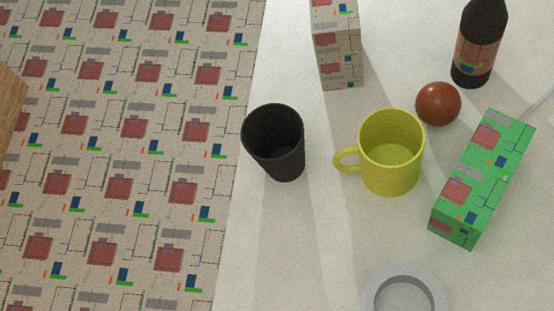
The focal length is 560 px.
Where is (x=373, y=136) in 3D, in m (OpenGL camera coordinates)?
(0.137, 0.028, -0.786)

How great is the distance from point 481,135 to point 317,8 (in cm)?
27.7

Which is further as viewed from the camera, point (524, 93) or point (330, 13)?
point (524, 93)

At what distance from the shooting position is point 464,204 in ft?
2.201

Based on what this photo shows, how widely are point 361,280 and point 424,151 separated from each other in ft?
0.698

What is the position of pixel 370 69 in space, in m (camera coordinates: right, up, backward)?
(0.149, 0.137, -0.884)

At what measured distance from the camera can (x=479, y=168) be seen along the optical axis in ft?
2.251

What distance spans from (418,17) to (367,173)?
0.316 m

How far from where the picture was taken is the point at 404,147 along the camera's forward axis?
2.675 feet

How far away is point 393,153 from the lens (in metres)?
0.815

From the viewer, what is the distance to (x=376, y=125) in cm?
76.1

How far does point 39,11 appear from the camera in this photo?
7.204ft

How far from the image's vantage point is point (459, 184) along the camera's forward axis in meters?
0.683

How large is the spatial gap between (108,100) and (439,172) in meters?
1.447

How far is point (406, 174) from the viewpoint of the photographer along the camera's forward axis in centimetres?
72.2
